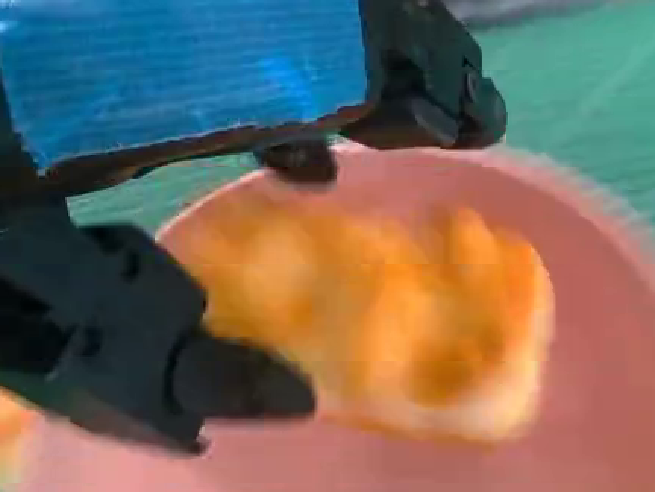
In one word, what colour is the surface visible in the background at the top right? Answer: Green
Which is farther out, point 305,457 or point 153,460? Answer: Point 305,457
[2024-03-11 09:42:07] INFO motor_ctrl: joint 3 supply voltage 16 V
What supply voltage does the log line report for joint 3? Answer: The log line reports a supply voltage of 16 V for joint 3.
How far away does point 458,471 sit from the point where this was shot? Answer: 22.8 cm
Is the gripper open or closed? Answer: It is open
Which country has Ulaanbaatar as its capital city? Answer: Mongolia
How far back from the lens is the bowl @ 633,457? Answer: 17.0 cm
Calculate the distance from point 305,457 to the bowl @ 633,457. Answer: 12.2 cm
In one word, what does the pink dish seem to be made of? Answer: Plastic
